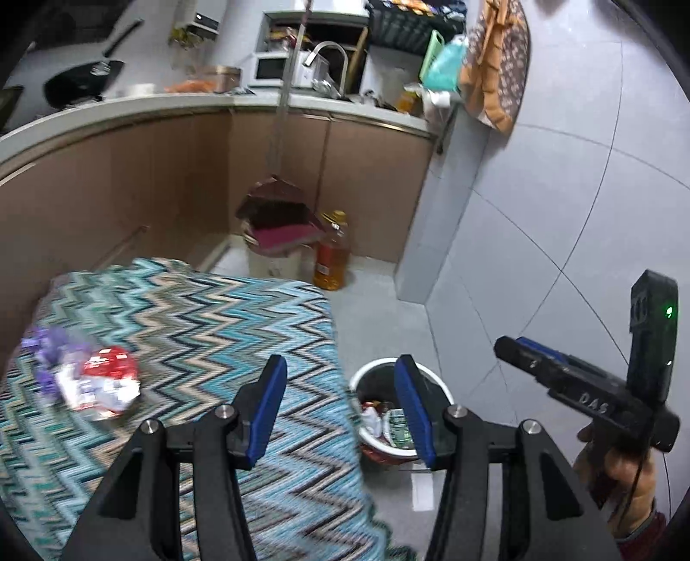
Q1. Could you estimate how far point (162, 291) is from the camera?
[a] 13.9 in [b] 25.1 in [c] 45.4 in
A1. a

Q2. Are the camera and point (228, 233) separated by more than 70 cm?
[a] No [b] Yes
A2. b

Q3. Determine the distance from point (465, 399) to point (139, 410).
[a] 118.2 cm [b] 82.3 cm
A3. b

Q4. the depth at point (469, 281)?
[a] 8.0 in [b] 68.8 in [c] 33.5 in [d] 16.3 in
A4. c

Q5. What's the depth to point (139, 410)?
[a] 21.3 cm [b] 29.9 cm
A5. a

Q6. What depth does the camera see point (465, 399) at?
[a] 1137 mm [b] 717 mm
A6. b

